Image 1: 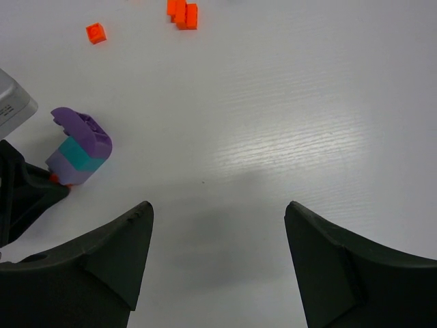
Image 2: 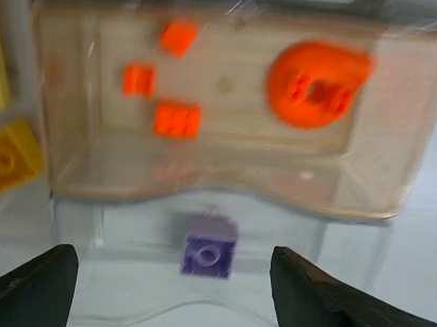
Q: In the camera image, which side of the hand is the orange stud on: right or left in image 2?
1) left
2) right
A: 2
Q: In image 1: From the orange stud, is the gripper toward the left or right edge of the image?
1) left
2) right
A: 2
